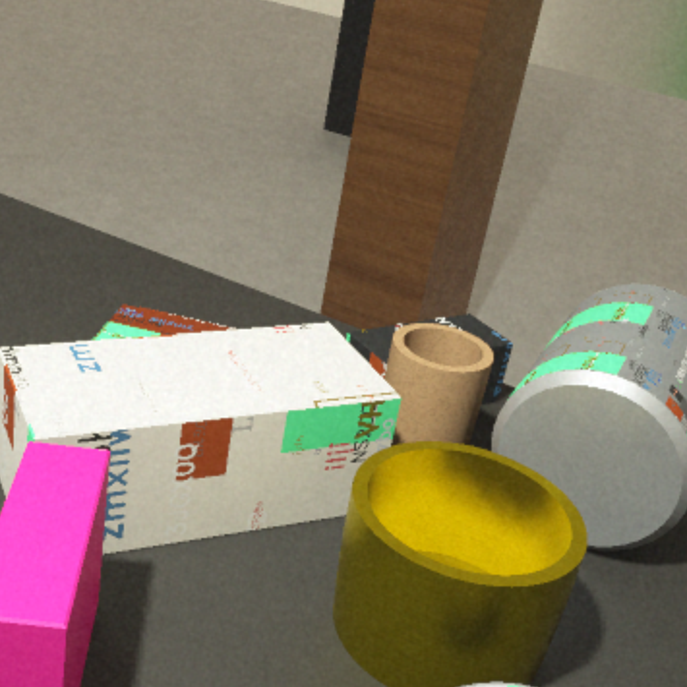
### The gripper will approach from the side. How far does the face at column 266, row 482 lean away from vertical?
~0 degrees

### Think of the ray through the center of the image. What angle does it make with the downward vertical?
~63 degrees

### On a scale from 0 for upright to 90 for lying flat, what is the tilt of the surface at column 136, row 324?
~90 degrees

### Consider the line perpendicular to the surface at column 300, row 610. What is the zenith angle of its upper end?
~0 degrees

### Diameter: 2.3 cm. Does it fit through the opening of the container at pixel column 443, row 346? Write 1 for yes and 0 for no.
1

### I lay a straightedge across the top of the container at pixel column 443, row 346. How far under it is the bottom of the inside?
~4.7 cm

